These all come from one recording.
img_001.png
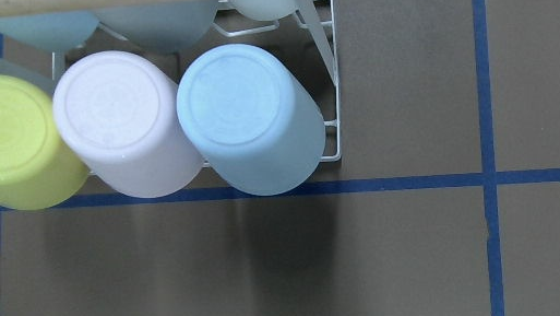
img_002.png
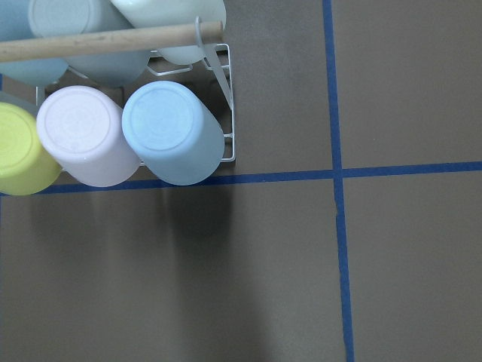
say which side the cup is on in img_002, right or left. Left.
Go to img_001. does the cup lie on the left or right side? Left.
